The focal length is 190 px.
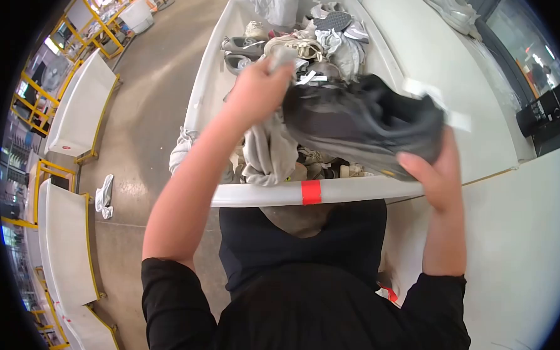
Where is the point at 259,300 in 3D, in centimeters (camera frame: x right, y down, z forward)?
(-7.3, 39.9, 51.5)

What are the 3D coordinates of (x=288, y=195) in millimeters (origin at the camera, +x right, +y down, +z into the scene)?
(20, 51, 486)

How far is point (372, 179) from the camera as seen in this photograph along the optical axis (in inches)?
18.18

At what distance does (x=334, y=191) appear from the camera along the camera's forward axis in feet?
1.533

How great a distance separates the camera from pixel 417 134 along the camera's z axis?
0.172 m

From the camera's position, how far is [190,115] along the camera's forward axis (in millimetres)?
583

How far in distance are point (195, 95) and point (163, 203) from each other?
50.5 cm

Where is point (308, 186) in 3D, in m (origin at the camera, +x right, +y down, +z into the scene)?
(0.072, 0.028, 0.482)

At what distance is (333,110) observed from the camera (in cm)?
24.5

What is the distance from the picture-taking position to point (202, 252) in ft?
4.090

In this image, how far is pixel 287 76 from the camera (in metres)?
0.259

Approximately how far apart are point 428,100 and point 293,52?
0.207 meters

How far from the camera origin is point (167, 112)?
1.494 m

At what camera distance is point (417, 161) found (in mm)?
183
